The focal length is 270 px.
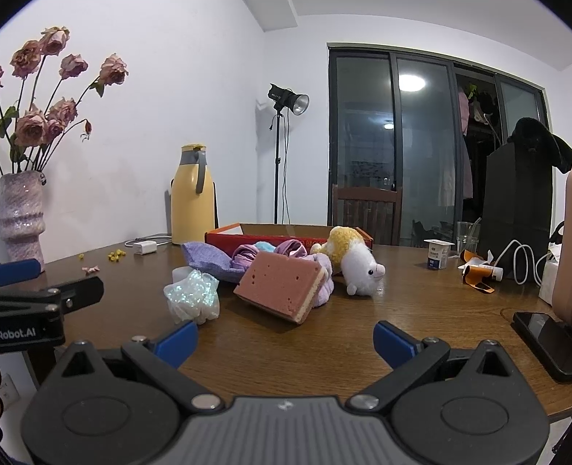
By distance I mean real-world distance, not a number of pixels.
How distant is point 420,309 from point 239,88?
190.7 cm

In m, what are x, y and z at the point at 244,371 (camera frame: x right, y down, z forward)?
(-0.035, 0.117, 0.204)

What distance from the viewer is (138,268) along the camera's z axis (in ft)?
1.692

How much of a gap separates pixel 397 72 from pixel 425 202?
1.220 metres

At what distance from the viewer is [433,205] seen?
6.871 ft

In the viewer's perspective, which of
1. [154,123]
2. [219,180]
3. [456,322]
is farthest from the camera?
[219,180]

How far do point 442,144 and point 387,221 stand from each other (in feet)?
3.827

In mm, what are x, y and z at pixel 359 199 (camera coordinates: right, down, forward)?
(410, -190, 1471)

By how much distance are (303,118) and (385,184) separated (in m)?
0.890

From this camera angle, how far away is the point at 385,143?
2.133 meters

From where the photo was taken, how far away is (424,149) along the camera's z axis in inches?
80.65

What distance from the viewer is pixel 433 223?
2.114m

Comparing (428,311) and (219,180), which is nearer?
(428,311)

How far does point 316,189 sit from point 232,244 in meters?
1.748

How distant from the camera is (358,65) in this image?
2075 millimetres

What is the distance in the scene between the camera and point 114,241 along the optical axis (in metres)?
0.814

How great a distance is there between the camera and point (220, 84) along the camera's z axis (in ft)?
4.841

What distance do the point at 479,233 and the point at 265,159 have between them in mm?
1825

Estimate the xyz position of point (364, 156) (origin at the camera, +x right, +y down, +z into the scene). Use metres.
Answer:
(0.668, -0.658, 2.190)

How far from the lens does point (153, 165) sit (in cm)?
100.3

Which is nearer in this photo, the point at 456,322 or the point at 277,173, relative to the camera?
the point at 456,322

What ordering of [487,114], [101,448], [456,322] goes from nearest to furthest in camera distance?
[101,448]
[456,322]
[487,114]

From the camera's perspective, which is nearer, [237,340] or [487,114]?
[237,340]
